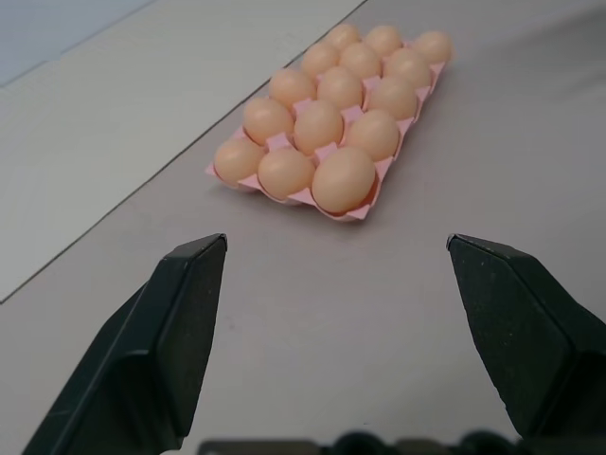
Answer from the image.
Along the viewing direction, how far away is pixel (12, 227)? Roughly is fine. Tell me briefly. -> Roughly 33 cm from the viewpoint.
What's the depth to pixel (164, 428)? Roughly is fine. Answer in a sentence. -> That's 7 cm.
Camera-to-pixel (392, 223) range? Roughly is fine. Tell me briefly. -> 26 cm or so.
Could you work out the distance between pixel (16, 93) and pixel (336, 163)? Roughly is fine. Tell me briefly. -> Close to 52 cm.
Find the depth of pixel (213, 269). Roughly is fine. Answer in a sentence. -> I'd estimate 9 cm.
